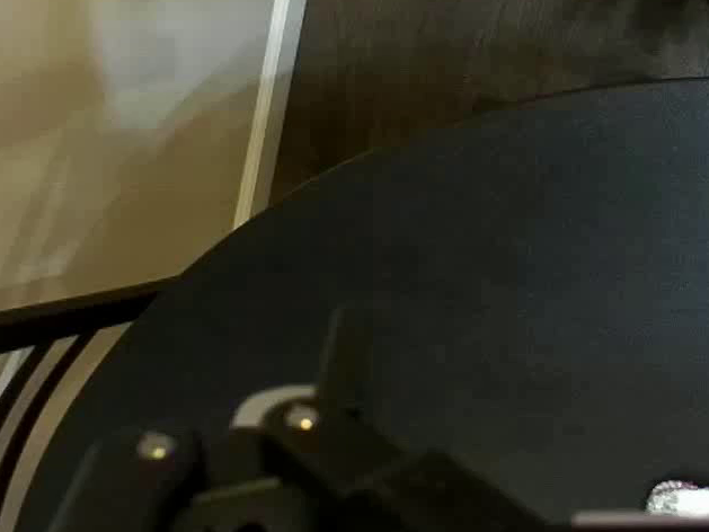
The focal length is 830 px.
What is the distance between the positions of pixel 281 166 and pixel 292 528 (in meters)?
1.320

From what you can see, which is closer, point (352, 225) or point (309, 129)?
point (352, 225)

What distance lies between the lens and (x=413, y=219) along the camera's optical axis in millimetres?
514

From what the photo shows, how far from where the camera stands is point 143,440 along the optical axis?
11.1cm

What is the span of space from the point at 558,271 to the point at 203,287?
237 mm

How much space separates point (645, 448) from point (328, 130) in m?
0.970

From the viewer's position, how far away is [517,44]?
1.261 metres

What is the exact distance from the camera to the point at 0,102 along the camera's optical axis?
0.776 metres

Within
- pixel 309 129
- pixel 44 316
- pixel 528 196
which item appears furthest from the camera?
pixel 309 129

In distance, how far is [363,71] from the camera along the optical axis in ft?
4.398

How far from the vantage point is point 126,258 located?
105.6 centimetres

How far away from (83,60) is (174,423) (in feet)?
1.456

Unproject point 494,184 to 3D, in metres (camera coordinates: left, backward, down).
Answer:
(-0.085, -0.495, -0.050)

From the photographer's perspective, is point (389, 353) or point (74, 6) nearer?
point (389, 353)

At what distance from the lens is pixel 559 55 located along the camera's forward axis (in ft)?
4.083

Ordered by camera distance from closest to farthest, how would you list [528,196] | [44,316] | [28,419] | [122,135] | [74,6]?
[528,196], [44,316], [28,419], [74,6], [122,135]

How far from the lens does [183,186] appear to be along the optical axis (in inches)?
44.83

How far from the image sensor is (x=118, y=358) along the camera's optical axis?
0.603m

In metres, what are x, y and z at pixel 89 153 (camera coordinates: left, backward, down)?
(0.279, -0.921, -0.120)

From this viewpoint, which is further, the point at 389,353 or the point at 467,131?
the point at 389,353

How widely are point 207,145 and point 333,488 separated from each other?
43.79 inches

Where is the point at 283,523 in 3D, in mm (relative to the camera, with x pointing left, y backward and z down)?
(10, -116, 36)
